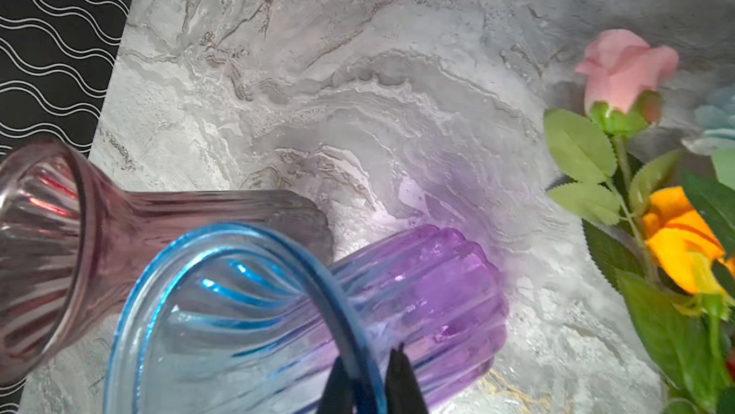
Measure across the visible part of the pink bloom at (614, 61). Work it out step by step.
Physical size ≈ 4.4 cm
Edge pixels: (595, 39), (641, 93)
Size in the image = √((641 − 595)² + (93 − 39)²) = 71 px
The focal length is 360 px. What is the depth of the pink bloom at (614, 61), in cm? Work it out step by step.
Distance from the camera = focal length × physical size ÷ size in the image = 360 × 4.4 ÷ 71 = 22.3 cm
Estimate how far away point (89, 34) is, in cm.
55.4
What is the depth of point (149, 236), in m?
0.183
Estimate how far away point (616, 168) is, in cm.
24.4
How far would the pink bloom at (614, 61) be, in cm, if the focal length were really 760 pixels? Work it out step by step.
Distance from the camera = focal length × physical size ÷ size in the image = 760 × 4.4 ÷ 71 = 47.1 cm
